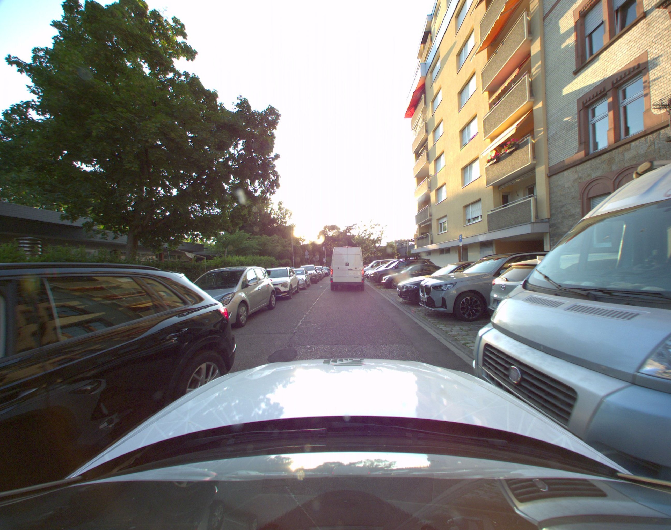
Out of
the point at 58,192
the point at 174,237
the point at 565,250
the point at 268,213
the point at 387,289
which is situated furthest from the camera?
the point at 268,213

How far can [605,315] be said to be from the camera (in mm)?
1604

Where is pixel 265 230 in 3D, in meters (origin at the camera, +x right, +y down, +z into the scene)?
(-14.91, -6.43, 49.89)

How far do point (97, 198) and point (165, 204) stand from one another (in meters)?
3.57

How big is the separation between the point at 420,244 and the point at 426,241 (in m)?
1.89

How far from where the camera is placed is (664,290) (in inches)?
60.5

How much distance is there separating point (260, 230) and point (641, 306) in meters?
47.1

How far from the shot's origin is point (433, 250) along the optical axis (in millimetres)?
25014

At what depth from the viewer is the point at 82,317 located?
2381mm

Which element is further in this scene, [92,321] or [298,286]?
[298,286]

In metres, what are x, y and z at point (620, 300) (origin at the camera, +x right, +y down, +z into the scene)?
(1.92, 0.25, 1.72)

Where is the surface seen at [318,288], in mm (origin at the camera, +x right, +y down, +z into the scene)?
(-1498, 1659, 17107)

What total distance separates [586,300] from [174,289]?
11.4 feet

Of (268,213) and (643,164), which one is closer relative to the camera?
(643,164)

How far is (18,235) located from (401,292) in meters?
17.4

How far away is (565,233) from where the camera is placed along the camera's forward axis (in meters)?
2.79

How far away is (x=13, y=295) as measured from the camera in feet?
4.55

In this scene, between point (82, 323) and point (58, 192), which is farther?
point (58, 192)

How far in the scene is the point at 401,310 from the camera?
842 centimetres

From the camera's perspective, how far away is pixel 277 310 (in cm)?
883

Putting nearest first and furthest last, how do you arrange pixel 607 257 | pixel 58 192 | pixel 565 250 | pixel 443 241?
1. pixel 607 257
2. pixel 565 250
3. pixel 58 192
4. pixel 443 241

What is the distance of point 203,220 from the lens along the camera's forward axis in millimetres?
14184

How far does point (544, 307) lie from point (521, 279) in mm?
875
